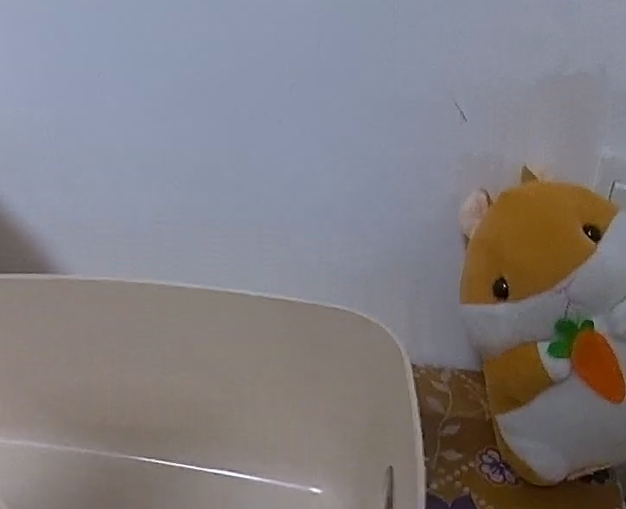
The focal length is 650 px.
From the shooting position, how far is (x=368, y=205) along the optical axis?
15.56 inches

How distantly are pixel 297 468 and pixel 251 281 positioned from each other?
0.139 m

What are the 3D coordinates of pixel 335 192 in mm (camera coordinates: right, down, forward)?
(14, -38, 392)

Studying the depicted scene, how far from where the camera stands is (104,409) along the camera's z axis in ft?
1.090

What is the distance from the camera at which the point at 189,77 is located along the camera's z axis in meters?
0.362

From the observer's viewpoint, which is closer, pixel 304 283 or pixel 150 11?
pixel 150 11

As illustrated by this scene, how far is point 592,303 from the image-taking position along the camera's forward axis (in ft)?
1.016

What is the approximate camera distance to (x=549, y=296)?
312 mm

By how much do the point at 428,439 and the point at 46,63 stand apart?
1.081ft

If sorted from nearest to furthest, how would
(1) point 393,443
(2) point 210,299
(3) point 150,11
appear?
(1) point 393,443 → (2) point 210,299 → (3) point 150,11

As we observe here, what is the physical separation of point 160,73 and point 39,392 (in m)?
0.196

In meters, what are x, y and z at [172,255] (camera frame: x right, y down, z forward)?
(-0.092, -0.001, 0.421)

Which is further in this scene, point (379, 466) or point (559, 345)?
point (559, 345)

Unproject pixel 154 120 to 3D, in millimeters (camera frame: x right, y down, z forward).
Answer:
(-92, -83, 376)

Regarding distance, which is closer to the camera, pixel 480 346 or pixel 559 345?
pixel 559 345

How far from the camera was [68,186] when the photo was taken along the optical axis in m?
0.399

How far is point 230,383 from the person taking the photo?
0.318m

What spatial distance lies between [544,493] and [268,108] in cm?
27.8

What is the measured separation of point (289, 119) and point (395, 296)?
0.135 m

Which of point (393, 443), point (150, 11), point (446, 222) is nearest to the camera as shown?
point (393, 443)

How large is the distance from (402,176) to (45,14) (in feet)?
0.762

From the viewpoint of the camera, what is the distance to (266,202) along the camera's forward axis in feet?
1.309

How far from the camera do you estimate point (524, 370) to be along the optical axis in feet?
1.068
